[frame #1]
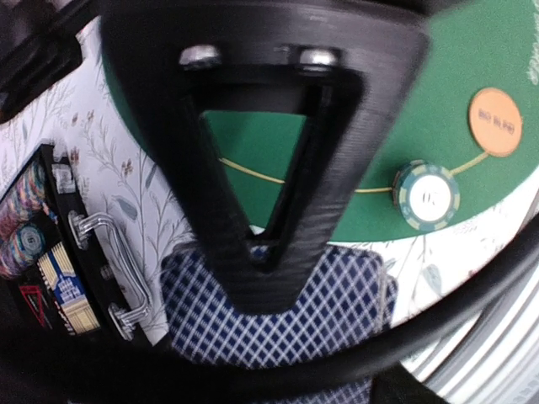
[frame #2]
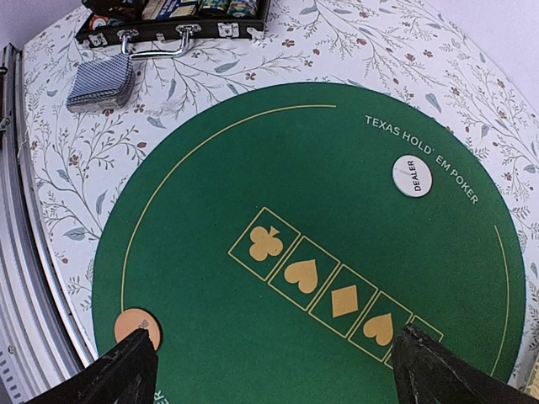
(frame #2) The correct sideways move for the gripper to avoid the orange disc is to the right.
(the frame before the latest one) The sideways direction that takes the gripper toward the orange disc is right.
